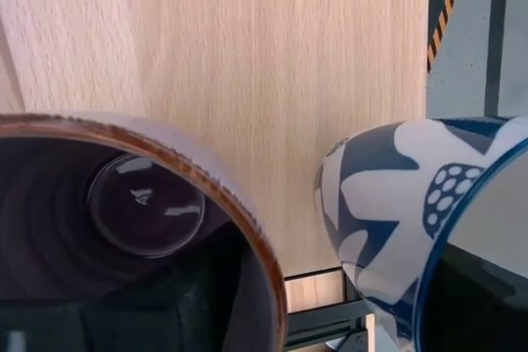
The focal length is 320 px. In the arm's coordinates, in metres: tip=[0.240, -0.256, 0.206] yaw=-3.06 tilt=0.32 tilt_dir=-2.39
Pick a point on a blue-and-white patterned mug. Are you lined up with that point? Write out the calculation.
Blue-and-white patterned mug: at (409, 210)
Going straight down, the gripper lands at: (279, 194)
Error right in the picture ≈ 0.013 m
Error up in the picture ≈ 0.014 m, after correcting for the viewing angle (in raw pixels, the point is below the landing spot)
Picture right, in the arm's axes = (cos(yaw), sin(yaw)) = (cos(-3.06), sin(-3.06)) = (-0.997, -0.082)
Picture up, in the arm's axes = (-sin(yaw), cos(yaw)) = (0.082, -0.997)
Move = error right × picture right + error up × picture up = 0.013 × (-0.997, -0.082) + 0.014 × (0.082, -0.997) = (-0.012, -0.015) m
Target = tip + move = (0.240, -0.256) + (-0.012, -0.015) = (0.228, -0.271) m
Distance to move = √((-0.012)² + (-0.015)²) = 0.019 m
Lined up (within 0.02 m)? 0.019 < 0.02, so yes
